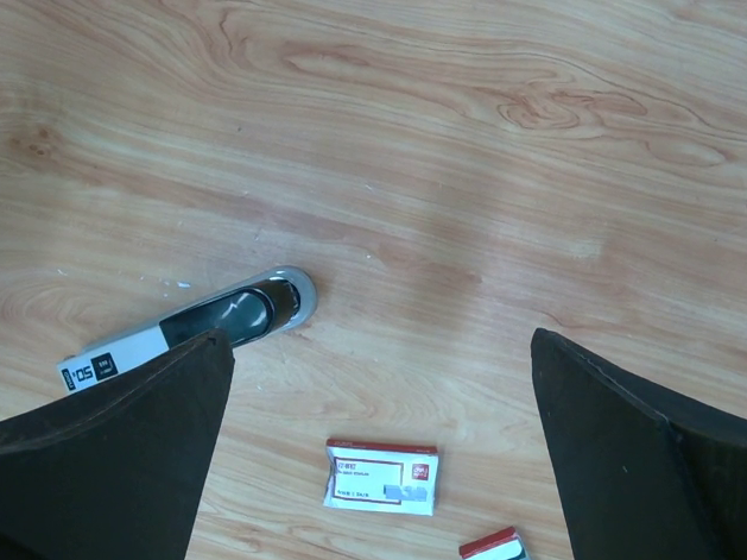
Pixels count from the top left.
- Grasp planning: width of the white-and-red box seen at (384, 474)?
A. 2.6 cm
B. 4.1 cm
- B. 4.1 cm
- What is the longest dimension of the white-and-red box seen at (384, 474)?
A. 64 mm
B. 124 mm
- A. 64 mm
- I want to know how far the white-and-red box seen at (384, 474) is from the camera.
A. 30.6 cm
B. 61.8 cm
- A. 30.6 cm
